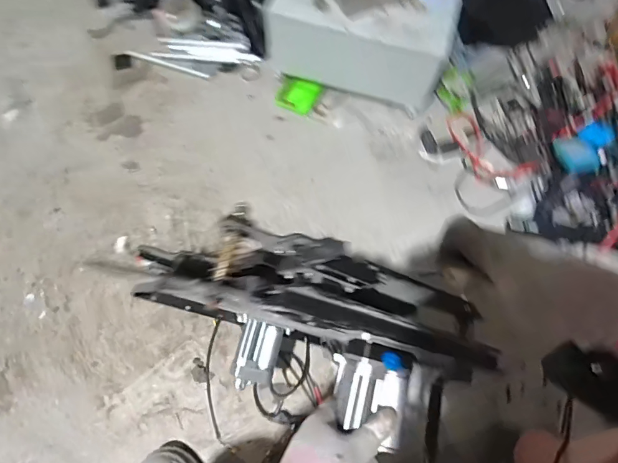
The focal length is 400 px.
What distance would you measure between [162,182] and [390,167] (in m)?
0.577

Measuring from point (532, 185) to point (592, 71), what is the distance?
438 millimetres

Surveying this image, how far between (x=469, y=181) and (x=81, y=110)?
1.029 m

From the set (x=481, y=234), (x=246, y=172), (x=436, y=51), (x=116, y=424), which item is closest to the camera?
(x=481, y=234)

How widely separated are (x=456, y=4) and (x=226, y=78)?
612 mm

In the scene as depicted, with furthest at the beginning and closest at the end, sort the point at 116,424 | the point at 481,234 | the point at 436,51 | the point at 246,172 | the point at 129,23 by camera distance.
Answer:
the point at 129,23 → the point at 246,172 → the point at 436,51 → the point at 116,424 → the point at 481,234

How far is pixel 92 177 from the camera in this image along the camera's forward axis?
99.2 centimetres

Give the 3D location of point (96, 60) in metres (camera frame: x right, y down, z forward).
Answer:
(-0.599, -0.485, 1.130)

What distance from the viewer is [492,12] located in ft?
3.553

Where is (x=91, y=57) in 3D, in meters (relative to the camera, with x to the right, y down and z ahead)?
(-0.615, -0.493, 1.133)

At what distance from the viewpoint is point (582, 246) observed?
946mm

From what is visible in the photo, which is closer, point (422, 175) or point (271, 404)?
point (271, 404)

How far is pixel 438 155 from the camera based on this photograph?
1.029m

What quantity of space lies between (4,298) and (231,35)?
867 mm

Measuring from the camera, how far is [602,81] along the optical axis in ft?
3.509

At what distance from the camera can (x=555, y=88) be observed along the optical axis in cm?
103.4

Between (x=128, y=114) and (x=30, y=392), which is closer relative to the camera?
(x=30, y=392)

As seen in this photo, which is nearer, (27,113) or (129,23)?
(27,113)

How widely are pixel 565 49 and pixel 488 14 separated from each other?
238 mm

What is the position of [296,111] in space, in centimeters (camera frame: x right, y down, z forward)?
(-3.3, -32.8, 108.9)

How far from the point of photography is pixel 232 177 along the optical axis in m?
1.000

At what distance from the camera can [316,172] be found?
1009mm

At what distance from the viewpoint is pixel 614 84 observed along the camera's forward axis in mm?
1025
